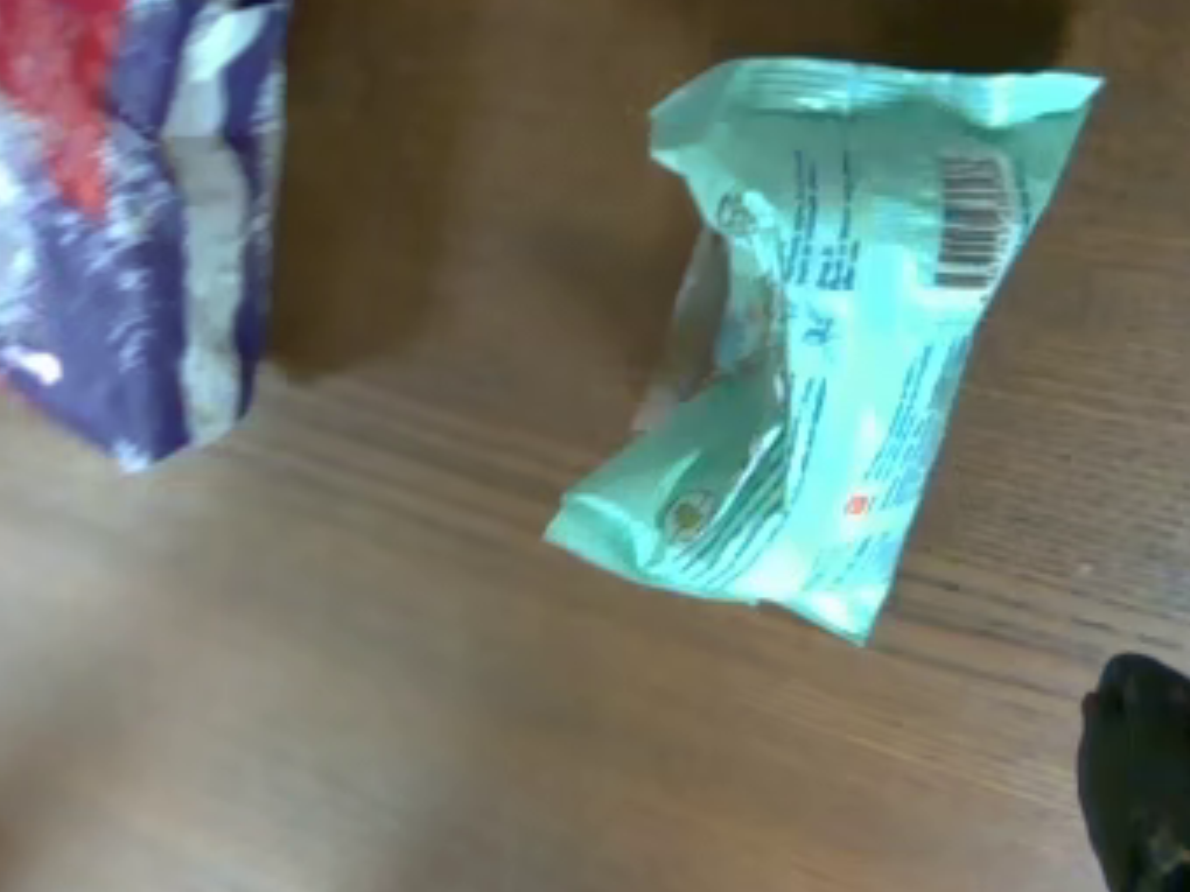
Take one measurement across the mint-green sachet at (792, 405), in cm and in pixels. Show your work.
Actual size ≈ 9.6 cm
Endpoints: (741, 598), (883, 68)
Apparent size = √((883 - 741)² + (598 - 68)²) = 549 px
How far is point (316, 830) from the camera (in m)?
0.38
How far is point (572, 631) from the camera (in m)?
0.30
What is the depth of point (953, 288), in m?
0.17
